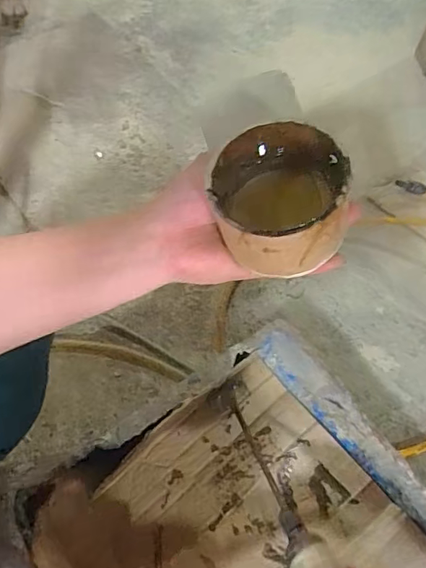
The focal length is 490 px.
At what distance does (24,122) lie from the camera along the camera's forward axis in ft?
2.896

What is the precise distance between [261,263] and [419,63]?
915 millimetres

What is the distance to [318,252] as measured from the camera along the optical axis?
0.297m

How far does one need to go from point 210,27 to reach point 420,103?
1.488 ft

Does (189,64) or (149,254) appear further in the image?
(189,64)

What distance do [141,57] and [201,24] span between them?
161mm

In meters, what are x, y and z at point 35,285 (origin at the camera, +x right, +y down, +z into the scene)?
(-0.110, 0.001, 0.304)

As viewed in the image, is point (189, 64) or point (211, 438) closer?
point (211, 438)

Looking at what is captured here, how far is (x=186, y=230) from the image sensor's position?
0.321 m

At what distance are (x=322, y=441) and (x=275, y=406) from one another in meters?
0.072

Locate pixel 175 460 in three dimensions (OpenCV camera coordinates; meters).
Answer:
(-0.048, 0.228, 0.627)

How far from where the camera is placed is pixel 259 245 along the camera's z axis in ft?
0.925

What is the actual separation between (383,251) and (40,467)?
0.599 meters

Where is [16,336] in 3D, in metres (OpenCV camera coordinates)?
(-0.127, 0.034, 0.316)

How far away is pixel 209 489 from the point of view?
0.616 metres

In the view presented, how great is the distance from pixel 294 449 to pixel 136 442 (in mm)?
208

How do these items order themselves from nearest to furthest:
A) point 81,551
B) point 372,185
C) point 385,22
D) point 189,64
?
point 81,551, point 372,185, point 189,64, point 385,22

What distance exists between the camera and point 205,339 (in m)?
0.723

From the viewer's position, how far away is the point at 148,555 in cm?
58.0

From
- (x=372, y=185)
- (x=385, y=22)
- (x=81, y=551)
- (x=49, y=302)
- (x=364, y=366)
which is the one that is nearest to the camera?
(x=49, y=302)

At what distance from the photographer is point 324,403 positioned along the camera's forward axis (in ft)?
2.036

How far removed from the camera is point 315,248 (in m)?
0.291

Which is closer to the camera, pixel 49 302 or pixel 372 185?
pixel 49 302
